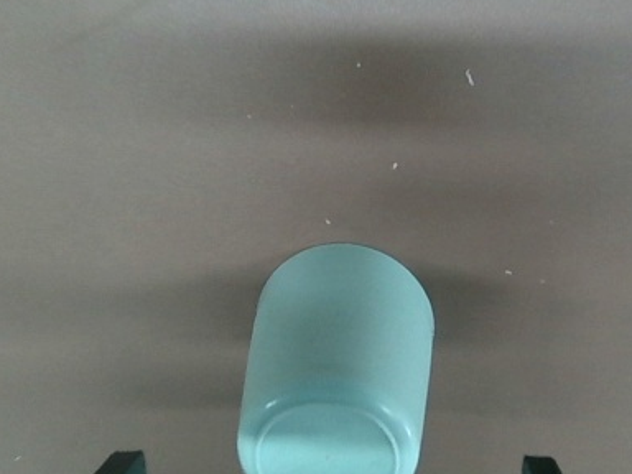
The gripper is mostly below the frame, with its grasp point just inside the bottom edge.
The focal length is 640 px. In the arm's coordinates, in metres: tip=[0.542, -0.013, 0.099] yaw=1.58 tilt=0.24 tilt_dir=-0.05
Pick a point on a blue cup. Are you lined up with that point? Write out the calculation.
Blue cup: at (329, 443)
Going straight down, the gripper lands at: (345, 421)
Offset right in the picture ≈ -0.005 m
Offset up in the picture ≈ -0.009 m
Picture right, in the arm's axes = (cos(yaw), sin(yaw)) = (cos(1.58), sin(1.58)) = (-0.009, 1.000)
Picture up, in the arm's axes = (-sin(yaw), cos(yaw)) = (-1.000, -0.009)
Move = offset right · picture right + offset up · picture up = -0.005 · (-0.009, 1.000) + (-0.009) · (-1.000, -0.009) = (0.009, -0.005) m
New position = tip + move = (0.542, -0.013) + (0.009, -0.005) = (0.551, -0.018) m
Length of the move = √(0.009² + (-0.005)²) = 0.010 m
Lined up (within 0.02 m)? 0.010 < 0.02, so yes
